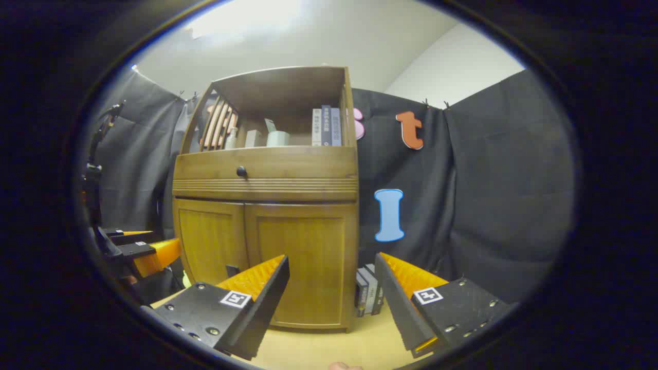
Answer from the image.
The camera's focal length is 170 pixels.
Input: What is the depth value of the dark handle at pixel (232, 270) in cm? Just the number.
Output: 32.6
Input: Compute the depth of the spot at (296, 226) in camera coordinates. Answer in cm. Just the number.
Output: 35.9
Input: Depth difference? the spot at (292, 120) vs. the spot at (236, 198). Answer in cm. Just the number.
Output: 43.4
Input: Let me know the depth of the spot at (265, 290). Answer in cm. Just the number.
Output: 8.2
